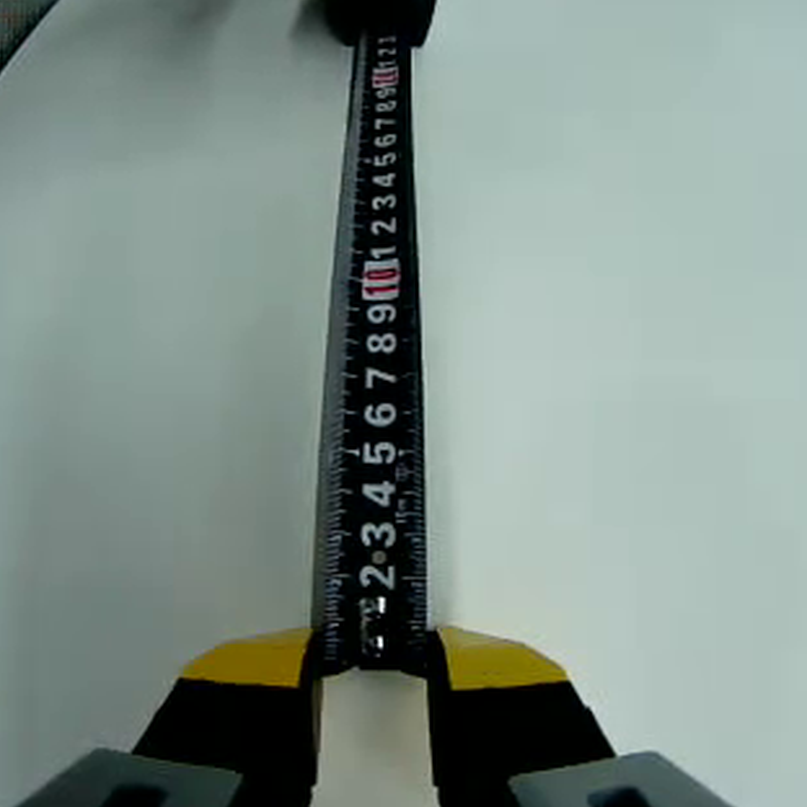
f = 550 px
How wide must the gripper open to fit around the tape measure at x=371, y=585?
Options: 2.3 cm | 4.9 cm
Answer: 2.3 cm
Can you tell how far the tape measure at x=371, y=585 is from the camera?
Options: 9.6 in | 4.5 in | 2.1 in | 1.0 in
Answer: 4.5 in
